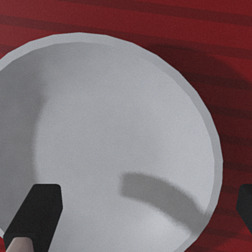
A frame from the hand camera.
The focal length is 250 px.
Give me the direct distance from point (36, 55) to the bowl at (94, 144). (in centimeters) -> roughly 4 centimeters
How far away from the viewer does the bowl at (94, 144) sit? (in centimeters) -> roughly 11 centimeters
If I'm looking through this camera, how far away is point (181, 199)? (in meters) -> roughly 0.11 meters
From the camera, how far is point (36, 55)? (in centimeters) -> roughly 9 centimeters
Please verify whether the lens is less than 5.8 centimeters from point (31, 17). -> no
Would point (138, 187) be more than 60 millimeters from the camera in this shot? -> yes
